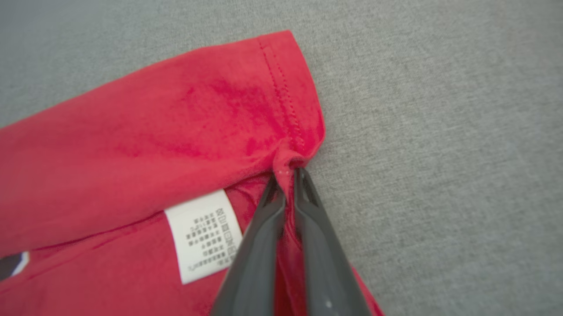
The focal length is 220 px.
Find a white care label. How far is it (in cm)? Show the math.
Pixel: (203, 237)
Edge pixels: (191, 200), (217, 272)
Apparent size = sqrt((217 - 191)**2 + (272 - 200)**2) = 77 px
Real size ~ 3.1 cm
Distance = focal length * real size / apparent size = 220 * 3.1 / 77 = 8.9 cm
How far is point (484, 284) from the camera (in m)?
0.074
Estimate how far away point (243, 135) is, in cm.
10.2
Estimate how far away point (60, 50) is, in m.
0.159
